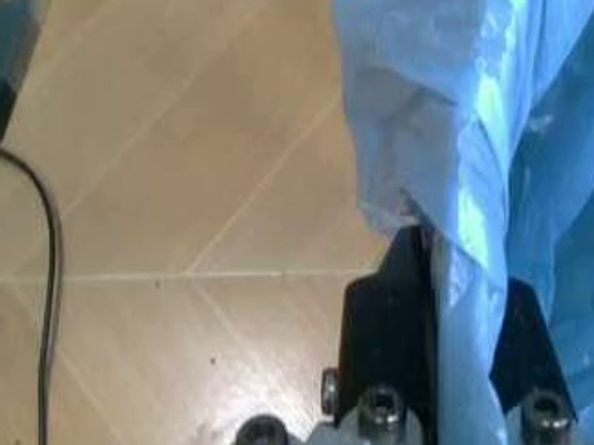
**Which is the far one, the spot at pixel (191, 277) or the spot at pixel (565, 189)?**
the spot at pixel (191, 277)

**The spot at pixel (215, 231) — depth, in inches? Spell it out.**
twenty-eight inches

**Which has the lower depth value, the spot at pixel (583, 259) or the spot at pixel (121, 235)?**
the spot at pixel (583, 259)

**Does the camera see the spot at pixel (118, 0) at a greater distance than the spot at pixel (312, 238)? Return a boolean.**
true

